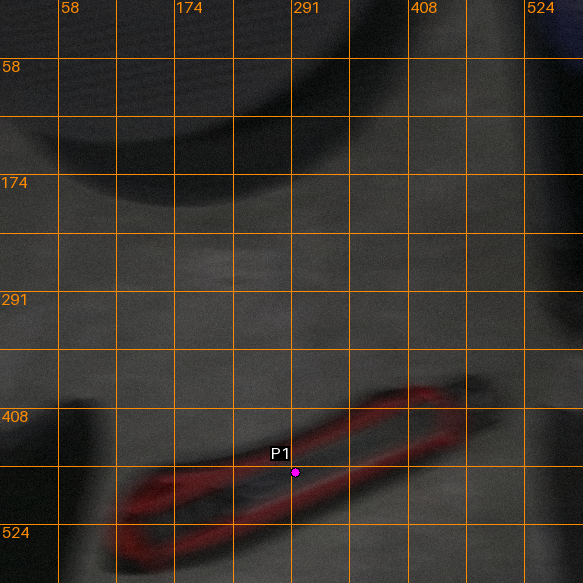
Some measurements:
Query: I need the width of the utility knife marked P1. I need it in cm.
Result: 3.2 cm
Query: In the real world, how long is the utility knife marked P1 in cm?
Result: 15.7 cm
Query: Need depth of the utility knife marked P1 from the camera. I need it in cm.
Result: 32.5 cm
